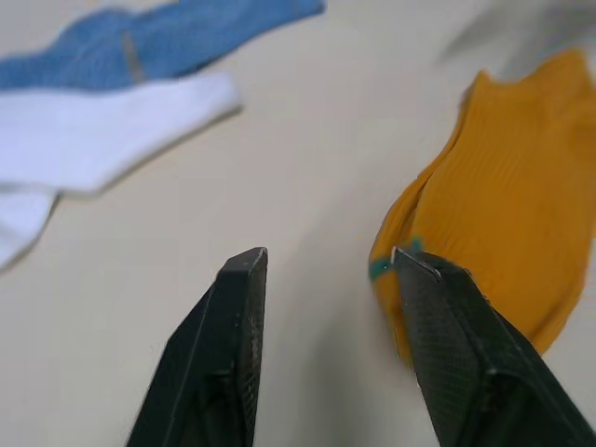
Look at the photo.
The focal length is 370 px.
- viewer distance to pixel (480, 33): 289mm
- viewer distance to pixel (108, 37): 244mm
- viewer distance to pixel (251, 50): 277mm
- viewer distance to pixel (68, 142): 200mm
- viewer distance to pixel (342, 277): 161mm
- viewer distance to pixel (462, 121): 224mm
